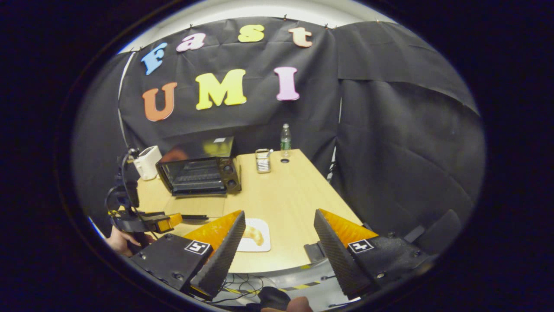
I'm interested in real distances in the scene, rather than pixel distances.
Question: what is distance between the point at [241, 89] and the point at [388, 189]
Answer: Straight line: 48.5 inches.

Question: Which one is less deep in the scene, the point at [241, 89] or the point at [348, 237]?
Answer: The point at [348, 237] is closer to the camera.

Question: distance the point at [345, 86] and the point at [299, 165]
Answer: Roughly 32.2 inches.

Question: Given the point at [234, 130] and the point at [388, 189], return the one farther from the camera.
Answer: The point at [234, 130] is further.

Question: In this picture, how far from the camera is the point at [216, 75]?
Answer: 28.6 inches or so.

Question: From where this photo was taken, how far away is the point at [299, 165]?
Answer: Around 30.6 inches.

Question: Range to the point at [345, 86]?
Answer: Depth: 34.3 inches.

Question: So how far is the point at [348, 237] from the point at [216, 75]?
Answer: Straight line: 42.3 inches.

